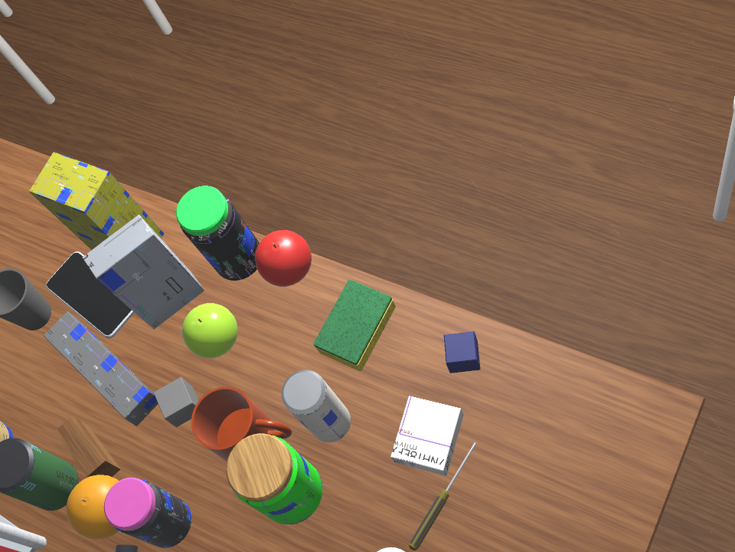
how far away is the jar at pixel (147, 512) from the camera in this shot
In meters, please. Answer: 1.14 meters
From where this photo was taken, how far away is the phone at pixel (89, 297)? In meters, please. Answer: 1.41 meters
What depth does the camera see the spot at pixel (371, 329) at? In meters, please. Answer: 1.27 meters
Out of the can at pixel (315, 405) and the spot at pixel (260, 363), which one is the farther away? Answer: the spot at pixel (260, 363)
Could you work out the distance between the spot at pixel (227, 441) and the jar at pixel (147, 512)? In meters, please. Answer: 0.17 meters
Does the spot at pixel (164, 258) fall at a range of less than 0.9 meters from the camera? Answer: no
